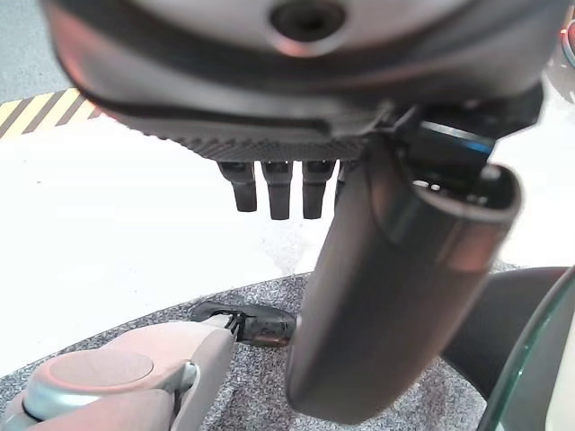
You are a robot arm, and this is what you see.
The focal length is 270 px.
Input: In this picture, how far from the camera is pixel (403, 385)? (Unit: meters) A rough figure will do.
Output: Around 0.08 m
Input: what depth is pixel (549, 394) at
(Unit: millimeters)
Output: Around 175 mm
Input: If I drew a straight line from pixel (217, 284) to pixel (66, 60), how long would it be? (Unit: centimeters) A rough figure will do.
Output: Around 52 cm
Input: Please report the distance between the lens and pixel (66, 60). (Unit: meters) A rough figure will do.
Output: Around 0.05 m
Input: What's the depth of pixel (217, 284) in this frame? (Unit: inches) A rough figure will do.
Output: Around 21 in
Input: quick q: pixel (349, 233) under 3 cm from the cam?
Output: No
